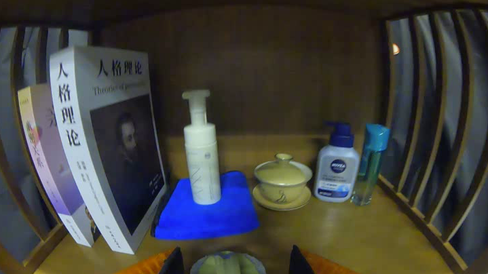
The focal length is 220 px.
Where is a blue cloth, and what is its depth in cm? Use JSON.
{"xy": [191, 221], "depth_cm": 26.8}
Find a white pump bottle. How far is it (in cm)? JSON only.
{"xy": [200, 138], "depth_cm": 27.4}
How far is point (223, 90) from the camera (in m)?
0.342
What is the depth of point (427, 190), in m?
0.232
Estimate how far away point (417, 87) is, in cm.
22.3
